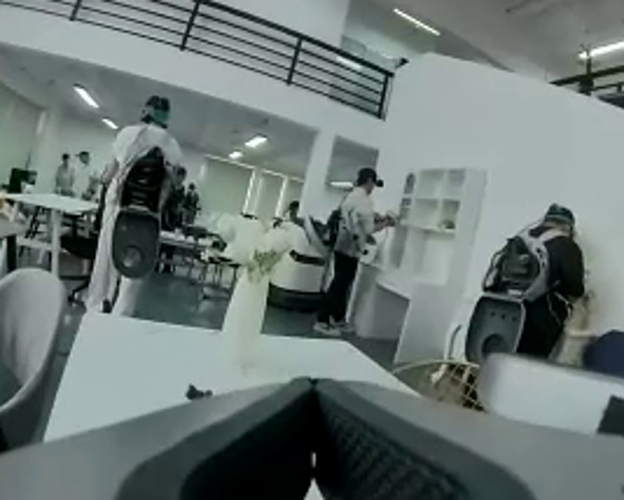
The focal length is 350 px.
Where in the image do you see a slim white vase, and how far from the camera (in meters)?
(251, 290), 0.673 meters

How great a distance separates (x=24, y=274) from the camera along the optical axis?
2.382 feet

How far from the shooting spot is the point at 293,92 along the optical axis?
428.5 centimetres

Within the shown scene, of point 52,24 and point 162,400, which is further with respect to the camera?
point 52,24

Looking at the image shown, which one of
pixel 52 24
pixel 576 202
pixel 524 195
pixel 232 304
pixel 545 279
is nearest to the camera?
pixel 232 304

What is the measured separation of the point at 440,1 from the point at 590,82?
109.49 inches

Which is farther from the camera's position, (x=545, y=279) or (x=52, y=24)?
(x=52, y=24)

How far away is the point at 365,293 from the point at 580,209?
2.166 metres

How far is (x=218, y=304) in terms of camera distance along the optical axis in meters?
3.568

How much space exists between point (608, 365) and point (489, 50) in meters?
5.629

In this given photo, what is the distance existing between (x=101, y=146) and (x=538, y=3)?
28.473 feet

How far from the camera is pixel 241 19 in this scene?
4023mm

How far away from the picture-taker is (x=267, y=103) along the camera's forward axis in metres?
4.218

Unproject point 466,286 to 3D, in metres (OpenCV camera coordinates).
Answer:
(1.390, 0.346, 3.071)

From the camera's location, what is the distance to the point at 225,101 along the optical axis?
4.090 meters

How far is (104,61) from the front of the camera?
11.498 feet

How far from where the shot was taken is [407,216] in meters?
3.694

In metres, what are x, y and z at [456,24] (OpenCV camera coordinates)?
(2.484, -3.748, 4.989)
